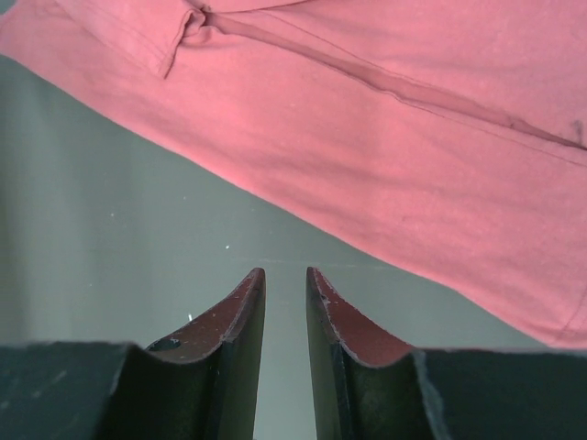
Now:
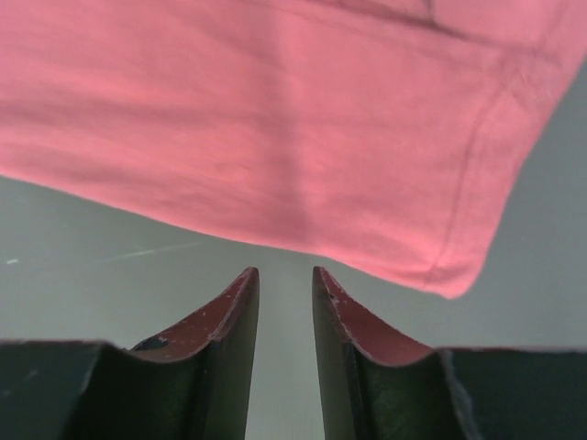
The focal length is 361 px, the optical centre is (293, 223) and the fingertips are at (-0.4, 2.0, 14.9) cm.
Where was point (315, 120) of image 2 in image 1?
[481, 197]
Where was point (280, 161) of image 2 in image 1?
[449, 221]
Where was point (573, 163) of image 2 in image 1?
out of view
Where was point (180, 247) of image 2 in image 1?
[369, 268]
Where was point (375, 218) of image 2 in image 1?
[517, 275]
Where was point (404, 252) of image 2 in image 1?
[539, 307]
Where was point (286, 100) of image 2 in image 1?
[463, 181]
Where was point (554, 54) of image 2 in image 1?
out of view
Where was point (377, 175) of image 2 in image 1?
[524, 243]
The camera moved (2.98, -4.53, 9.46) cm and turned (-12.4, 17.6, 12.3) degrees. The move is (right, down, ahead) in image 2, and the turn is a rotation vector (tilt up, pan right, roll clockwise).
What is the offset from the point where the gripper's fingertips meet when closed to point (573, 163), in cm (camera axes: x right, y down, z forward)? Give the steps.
Same point in image 1: out of view, so can't triangulate
Estimated depth ≈ 18.4 cm
Right of the camera ≈ 14.5 cm
Down from the camera ≈ -3.1 cm
From the fingertips = (right, down, depth) - fingertips = (14.5, -3.1, 18.4) - (-0.4, 2.0, 14.9) = (14.9, -5.1, 3.5) cm
Between the fingers? no
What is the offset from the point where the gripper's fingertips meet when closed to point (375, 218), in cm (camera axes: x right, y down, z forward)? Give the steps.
Same point in image 1: (517, 275)
Lens distortion: small
Without the rotation = (517, 275) rotated by (12.4, -17.6, -12.3) degrees = (383, 163)
Parallax in y = 163 - 218 = -55 px
Pixels from centre = 163 - 223 = -60 px
Depth = (focal length · move down - pixels from centre · move ahead) / parallax = (361 · (-4.53) - (-60) · 9.46) / (-55) = (-1635.33 - (-567.6)) / (-55) = -1067.73 / (-55) = 19.4 cm
Right of the camera = (x - centre x) · depth / focal length = (375 - 293) · 19.4 / 361 = 4.4 cm
Down from the camera = (y - centre y) · depth / focal length = (218 - 223) · 19.4 / 361 = -0.3 cm
From the fingertips = (right, down, depth) - fingertips = (4.4, -0.3, 19.4) - (-0.4, 2.0, 14.9) = (4.8, -2.3, 4.5) cm
Between the fingers? no
